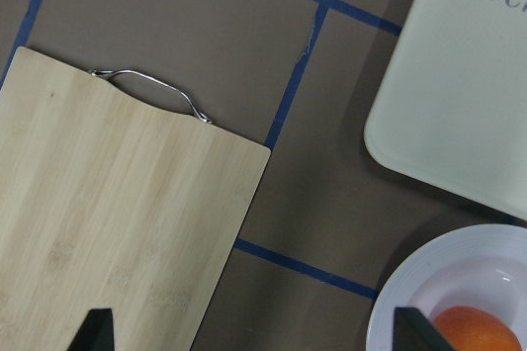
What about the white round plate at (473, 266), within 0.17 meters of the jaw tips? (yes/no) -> No.
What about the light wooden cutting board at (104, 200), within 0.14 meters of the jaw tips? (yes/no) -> No.
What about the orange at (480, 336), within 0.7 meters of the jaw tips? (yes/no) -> Yes.
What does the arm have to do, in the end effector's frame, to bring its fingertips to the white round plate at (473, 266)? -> Right 0.225 meters / down 0.074 meters / forward 0.256 meters.
